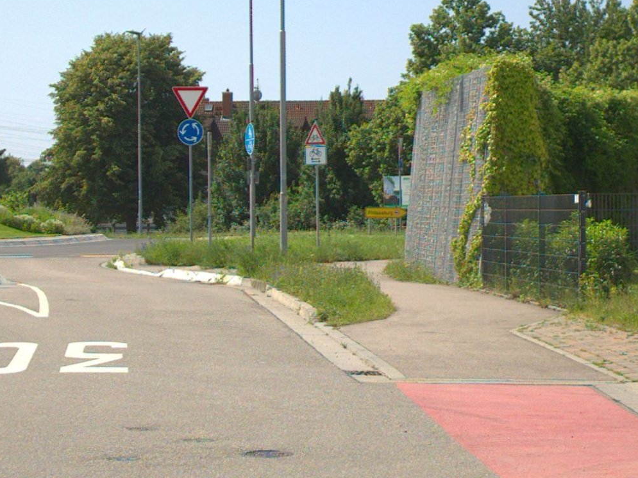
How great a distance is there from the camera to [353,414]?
50.6 ft

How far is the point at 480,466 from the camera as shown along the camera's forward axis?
1261 centimetres

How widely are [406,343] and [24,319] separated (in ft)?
18.5

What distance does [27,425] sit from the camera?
1460cm

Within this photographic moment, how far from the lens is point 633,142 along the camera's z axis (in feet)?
168

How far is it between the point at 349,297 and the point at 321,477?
1630 centimetres

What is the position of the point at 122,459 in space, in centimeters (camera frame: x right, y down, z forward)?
(-113, 127, 1265)

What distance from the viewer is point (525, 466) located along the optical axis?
12680mm

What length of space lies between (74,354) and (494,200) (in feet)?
54.9

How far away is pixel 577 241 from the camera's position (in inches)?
1231

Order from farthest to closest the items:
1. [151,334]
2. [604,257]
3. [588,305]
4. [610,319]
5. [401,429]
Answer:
[604,257] > [588,305] > [610,319] > [151,334] > [401,429]

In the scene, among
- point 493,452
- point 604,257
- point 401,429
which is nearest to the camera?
point 493,452

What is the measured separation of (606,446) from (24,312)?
14619 mm

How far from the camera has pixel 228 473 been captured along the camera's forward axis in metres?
12.0

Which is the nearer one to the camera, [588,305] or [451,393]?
[451,393]

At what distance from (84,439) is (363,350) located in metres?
8.56

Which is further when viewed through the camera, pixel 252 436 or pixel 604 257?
pixel 604 257

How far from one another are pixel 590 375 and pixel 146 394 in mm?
4689

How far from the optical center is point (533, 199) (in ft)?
106

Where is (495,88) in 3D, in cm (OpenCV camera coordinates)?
(302, -256, 3770)

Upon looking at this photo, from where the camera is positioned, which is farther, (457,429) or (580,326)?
(580,326)

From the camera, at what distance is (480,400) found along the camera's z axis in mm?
17056

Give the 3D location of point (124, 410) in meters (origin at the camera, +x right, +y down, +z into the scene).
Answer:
(-1.37, 1.21, 15.52)
